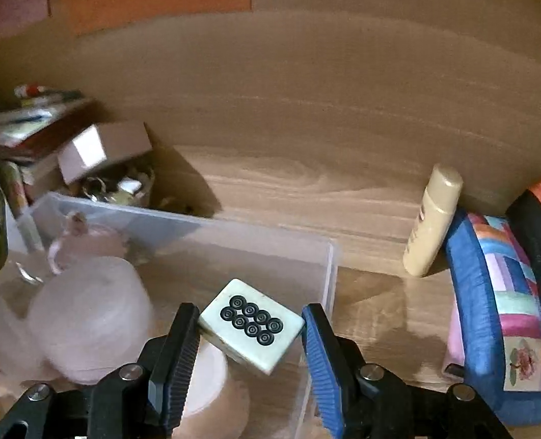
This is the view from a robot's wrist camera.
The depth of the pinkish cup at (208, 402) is 0.118 metres.
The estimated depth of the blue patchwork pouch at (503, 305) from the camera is 0.161 metres.
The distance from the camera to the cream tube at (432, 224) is 0.232 metres.
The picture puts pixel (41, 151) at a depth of 0.242 metres.
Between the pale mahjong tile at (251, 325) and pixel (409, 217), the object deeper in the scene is pixel (409, 217).
